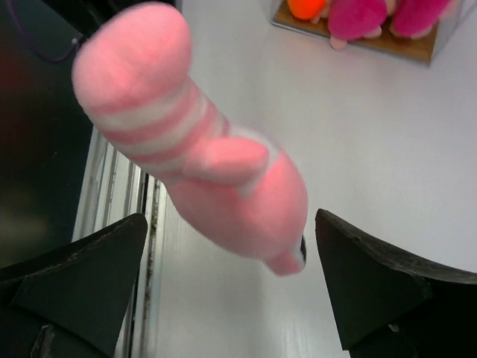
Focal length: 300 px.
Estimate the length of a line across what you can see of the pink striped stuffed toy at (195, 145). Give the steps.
Real span ≈ 18.7 cm
Endpoints: (104, 25), (292, 273)
Span in pixels = √((292 − 104)² + (273 − 25)²) = 311 px
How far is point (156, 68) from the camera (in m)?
0.126
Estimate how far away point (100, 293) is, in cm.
10.1
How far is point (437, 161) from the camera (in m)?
0.446
